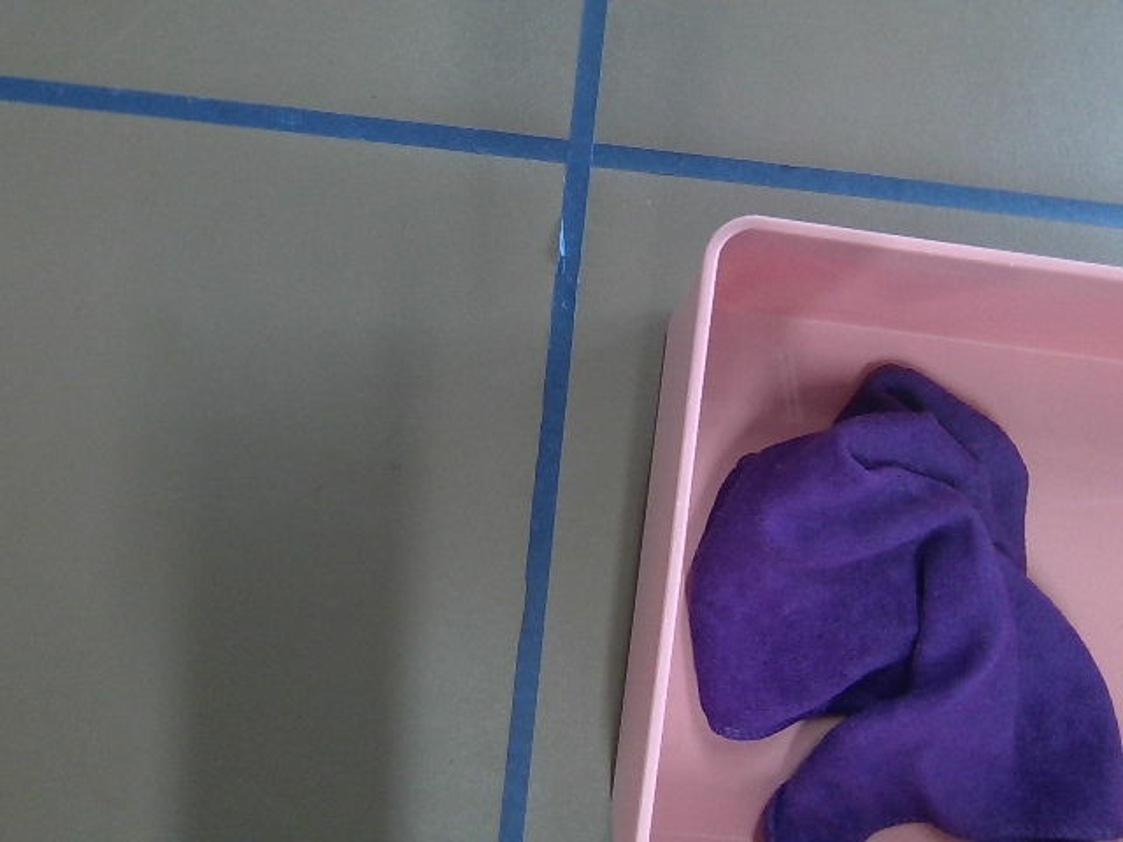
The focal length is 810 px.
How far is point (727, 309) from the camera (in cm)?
34.1
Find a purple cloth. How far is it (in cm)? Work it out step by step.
Position in the image: (878, 581)
Edges: (703, 712), (1037, 588)
Size in pixels = √((1037 − 703)² + (712 − 588)²) = 356 px
True size ≈ 14.5 cm
Depth = focal length × true size / size in pixels = 810 × 14.5 / 356 = 33.0 cm
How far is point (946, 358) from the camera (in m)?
0.347
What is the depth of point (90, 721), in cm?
32.6
